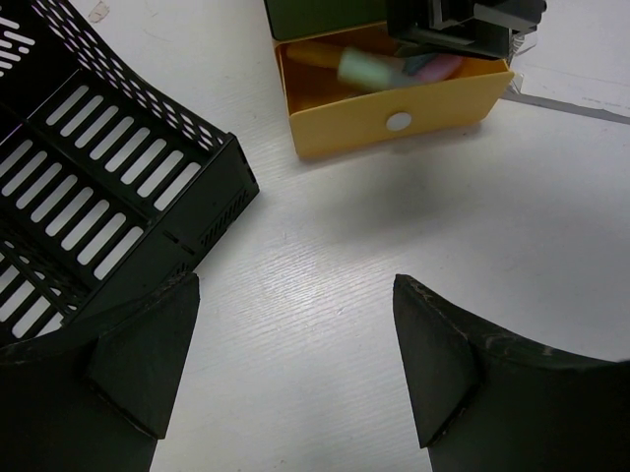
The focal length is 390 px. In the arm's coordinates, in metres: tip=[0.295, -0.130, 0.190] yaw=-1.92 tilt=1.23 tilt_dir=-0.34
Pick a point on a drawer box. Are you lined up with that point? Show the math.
Drawer box: at (331, 120)
Where the gripper would land if lowered straight down: (312, 333)
Gap right in the picture ≈ 0.018 m
Gap up in the picture ≈ 0.166 m
Picture right, in the arm's axes = (cos(yaw), sin(yaw)) = (cos(-1.92), sin(-1.92)) = (-0.342, -0.940)
Picture up, in the arm's axes = (-sin(yaw), cos(yaw)) = (0.940, -0.342)
Move = gap right · picture right + gap up · picture up = 0.018 · (-0.342, -0.940) + 0.166 · (0.940, -0.342) = (0.150, -0.074) m
New position = tip + move = (0.295, -0.130) + (0.150, -0.074) = (0.445, -0.204) m
Length of the move = √(0.150² + (-0.074)²) = 0.167 m
Lined up (within 0.02 m)? 0.167 ≥ 0.02, so no
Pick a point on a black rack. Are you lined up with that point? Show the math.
Black rack: at (121, 186)
Where the gripper would land if lowered straight down: (312, 333)
Gap right in the picture ≈ -0.186 m
Gap up in the picture ≈ 0.141 m
Picture right, in the arm's axes = (cos(yaw), sin(yaw)) = (cos(-1.92), sin(-1.92)) = (-0.342, -0.940)
Picture up, in the arm's axes = (-sin(yaw), cos(yaw)) = (0.940, -0.342)
Move = gap right · picture right + gap up · picture up = -0.186 · (-0.342, -0.940) + 0.141 · (0.940, -0.342) = (0.196, 0.127) m
New position = tip + move = (0.295, -0.130) + (0.196, 0.127) = (0.491, -0.003) m
Length of the move = √(0.196² + 0.127²) = 0.234 m
Lined up (within 0.02 m)? 0.234 ≥ 0.02, so no
